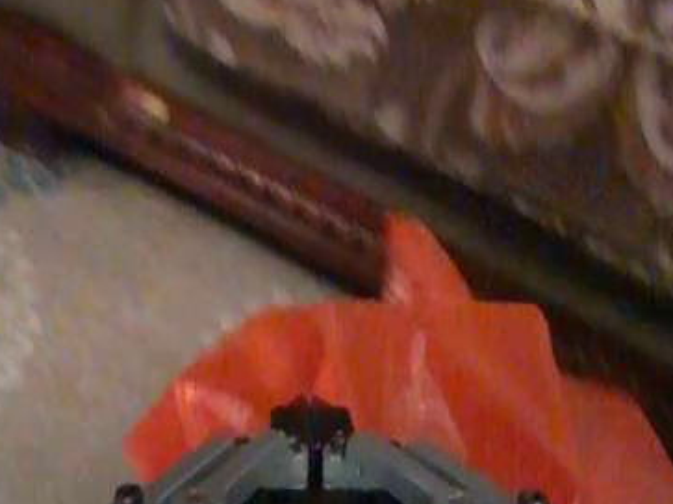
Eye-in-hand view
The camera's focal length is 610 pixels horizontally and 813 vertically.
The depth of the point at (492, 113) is 24.8 inches.
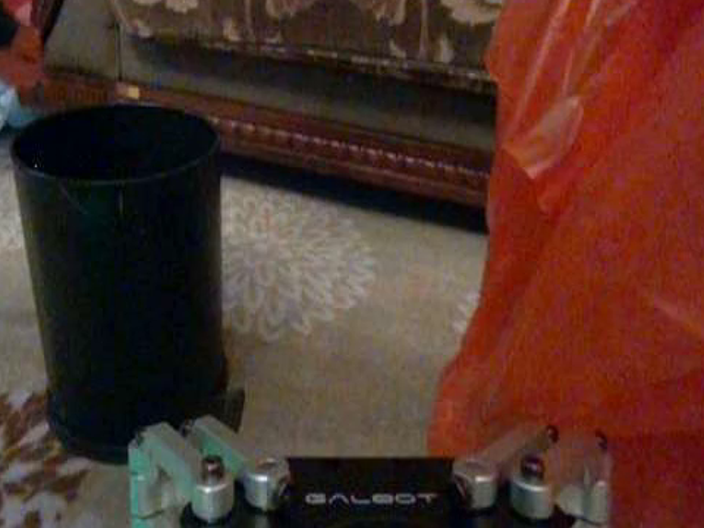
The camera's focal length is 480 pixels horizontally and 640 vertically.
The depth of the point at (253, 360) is 27.6 inches.
